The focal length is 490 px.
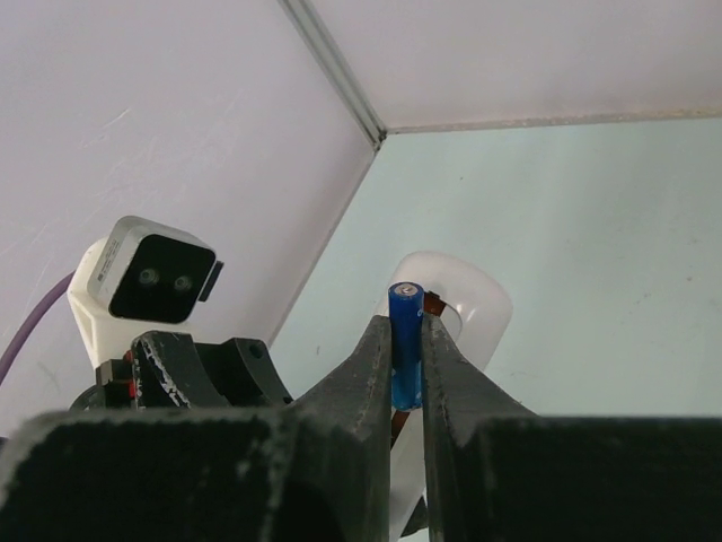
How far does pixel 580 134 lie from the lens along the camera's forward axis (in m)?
0.68

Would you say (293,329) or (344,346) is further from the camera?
(293,329)

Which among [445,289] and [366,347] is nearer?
[366,347]

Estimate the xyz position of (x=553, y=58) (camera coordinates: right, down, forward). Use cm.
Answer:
(27.0, -29.9, 65.5)

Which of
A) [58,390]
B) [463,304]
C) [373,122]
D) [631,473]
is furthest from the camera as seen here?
[373,122]

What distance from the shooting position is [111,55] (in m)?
0.59

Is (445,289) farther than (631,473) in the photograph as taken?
Yes

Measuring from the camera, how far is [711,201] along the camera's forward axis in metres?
0.52

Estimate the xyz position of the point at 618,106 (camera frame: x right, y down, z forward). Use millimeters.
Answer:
(373, -238, 666)

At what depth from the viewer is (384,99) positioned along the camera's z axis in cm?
87.8

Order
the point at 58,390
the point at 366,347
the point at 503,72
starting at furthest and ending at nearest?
the point at 503,72 > the point at 58,390 > the point at 366,347

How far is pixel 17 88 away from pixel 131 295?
43.9 cm

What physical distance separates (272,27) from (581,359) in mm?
653

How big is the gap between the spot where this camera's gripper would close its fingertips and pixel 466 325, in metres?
0.03

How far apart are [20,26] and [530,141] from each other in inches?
24.91

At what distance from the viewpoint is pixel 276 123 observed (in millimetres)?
787

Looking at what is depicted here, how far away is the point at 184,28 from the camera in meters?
0.65

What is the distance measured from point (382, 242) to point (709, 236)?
43.0 centimetres

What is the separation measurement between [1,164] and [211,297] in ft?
0.95

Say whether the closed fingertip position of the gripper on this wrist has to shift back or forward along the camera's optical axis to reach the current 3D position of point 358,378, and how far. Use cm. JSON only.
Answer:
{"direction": "back", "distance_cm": 5.3}

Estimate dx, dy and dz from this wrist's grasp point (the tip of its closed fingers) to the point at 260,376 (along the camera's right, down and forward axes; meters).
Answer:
(-0.061, 0.031, 0.080)

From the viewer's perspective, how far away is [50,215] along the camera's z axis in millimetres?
562

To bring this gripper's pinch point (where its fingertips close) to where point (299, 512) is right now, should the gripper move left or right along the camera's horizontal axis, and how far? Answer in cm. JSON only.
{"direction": "left", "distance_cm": 1.9}

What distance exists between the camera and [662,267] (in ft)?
1.65

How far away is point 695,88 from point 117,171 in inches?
29.05

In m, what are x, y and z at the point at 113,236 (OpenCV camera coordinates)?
(-0.106, -0.015, 0.220)

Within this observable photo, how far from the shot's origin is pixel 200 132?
0.69 metres
